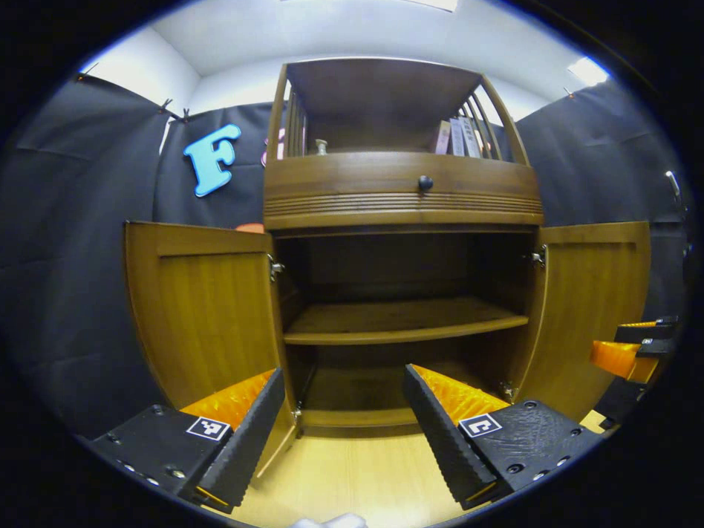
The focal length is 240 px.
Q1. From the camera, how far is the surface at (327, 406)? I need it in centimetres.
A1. 49.0 cm

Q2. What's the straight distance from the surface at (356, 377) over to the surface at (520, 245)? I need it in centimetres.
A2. 59.9 cm

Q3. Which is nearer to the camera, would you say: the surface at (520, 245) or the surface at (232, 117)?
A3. the surface at (520, 245)

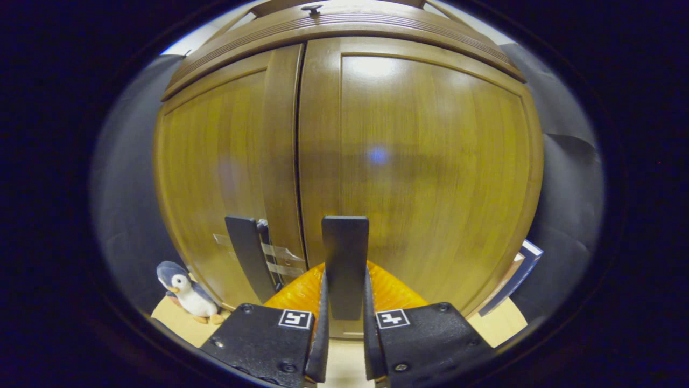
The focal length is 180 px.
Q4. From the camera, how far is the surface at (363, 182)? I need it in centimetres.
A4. 12.7 cm

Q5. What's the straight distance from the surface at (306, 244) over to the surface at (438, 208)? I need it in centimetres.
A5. 12.1 cm

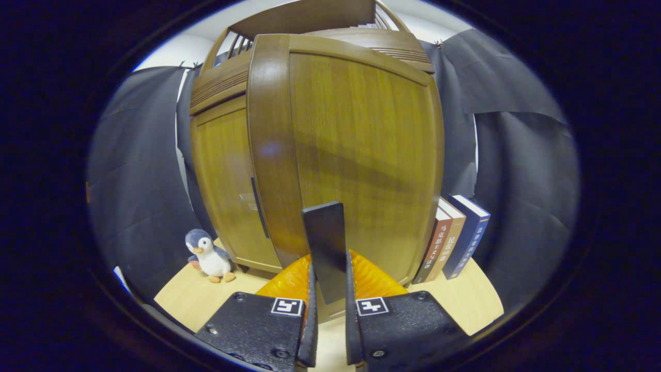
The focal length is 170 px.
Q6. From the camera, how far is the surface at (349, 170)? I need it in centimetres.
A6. 15.4 cm

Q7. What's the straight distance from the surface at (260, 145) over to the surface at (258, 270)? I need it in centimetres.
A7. 58.4 cm

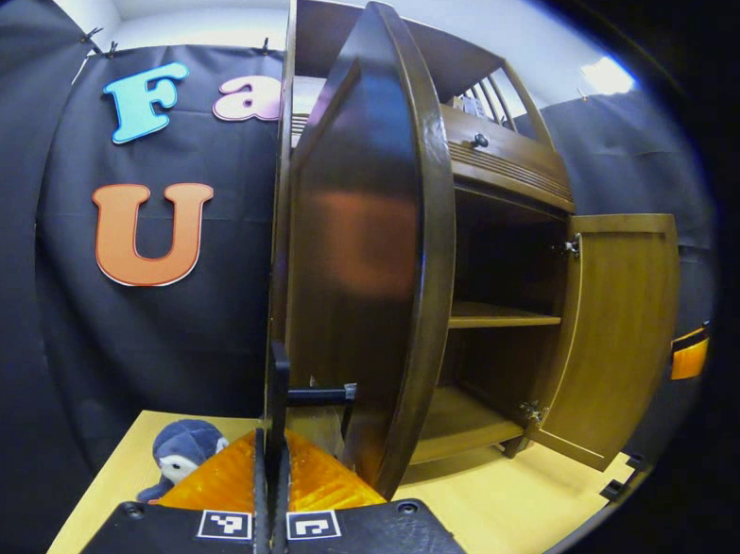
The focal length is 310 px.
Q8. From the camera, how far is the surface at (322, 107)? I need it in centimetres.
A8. 21.6 cm

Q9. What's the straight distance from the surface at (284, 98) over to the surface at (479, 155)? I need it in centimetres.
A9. 28.3 cm

